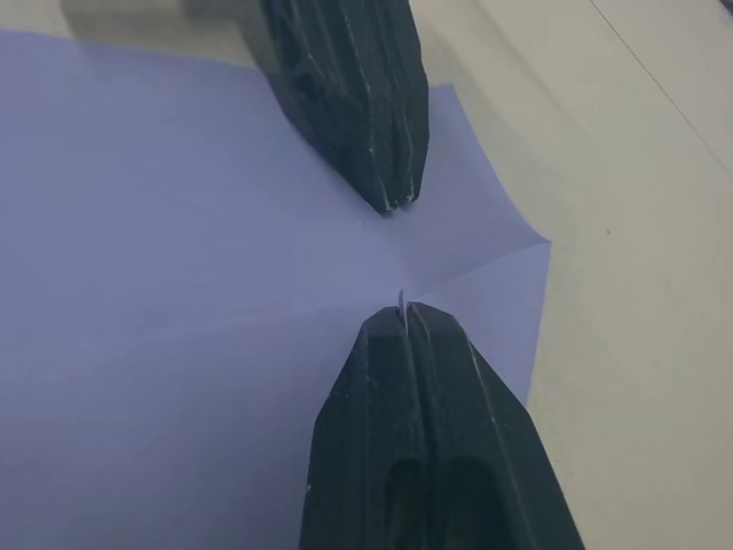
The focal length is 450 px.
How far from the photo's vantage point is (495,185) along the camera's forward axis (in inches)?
5.55

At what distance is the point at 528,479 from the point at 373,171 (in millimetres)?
73

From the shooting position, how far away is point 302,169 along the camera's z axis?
11.0 centimetres

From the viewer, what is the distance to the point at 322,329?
0.311 ft

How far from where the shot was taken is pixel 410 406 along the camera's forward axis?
64 millimetres

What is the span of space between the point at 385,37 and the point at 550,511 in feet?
0.32

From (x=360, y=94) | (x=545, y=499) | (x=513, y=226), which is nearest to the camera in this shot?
(x=545, y=499)

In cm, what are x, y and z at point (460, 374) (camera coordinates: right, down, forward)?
(1.4, 1.5, 6.7)

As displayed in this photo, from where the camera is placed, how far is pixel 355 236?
0.362ft

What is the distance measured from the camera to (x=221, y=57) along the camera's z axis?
4.45 inches

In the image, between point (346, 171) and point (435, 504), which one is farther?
point (346, 171)

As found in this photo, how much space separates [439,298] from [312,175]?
0.04 m

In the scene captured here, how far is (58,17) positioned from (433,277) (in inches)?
4.22

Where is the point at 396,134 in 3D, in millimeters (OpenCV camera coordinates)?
(7, -32, 105)

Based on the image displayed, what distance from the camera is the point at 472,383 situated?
66mm

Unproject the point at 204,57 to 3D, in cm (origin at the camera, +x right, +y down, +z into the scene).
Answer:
(-4.1, -5.4, 11.1)

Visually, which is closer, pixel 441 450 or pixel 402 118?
pixel 441 450

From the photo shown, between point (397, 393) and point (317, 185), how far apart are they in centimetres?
6.2

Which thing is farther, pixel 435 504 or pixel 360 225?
pixel 360 225

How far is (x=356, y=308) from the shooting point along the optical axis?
0.329ft

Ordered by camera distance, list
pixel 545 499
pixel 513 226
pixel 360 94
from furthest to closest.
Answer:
pixel 513 226 > pixel 360 94 > pixel 545 499

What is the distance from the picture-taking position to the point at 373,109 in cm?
9.7
